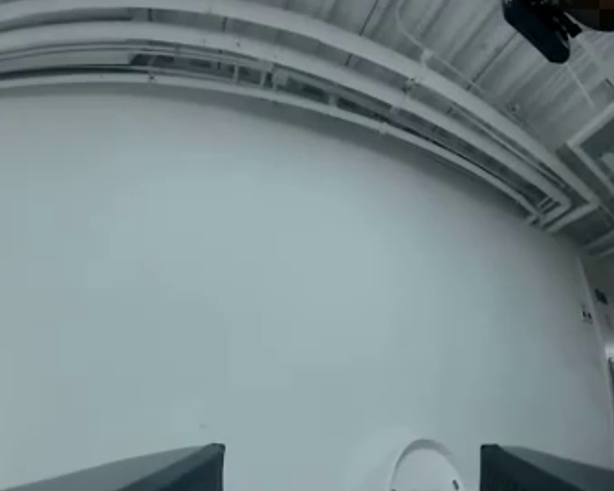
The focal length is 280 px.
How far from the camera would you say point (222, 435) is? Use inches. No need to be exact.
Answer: I'd say 26 in.
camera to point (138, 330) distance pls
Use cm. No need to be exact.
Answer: Looks like 77 cm.
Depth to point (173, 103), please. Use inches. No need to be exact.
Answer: Approximately 52 in.
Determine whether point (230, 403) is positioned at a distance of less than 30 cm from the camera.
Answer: no
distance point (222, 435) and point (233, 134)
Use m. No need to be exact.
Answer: I get 1.23 m.
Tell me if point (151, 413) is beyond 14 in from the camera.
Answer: yes
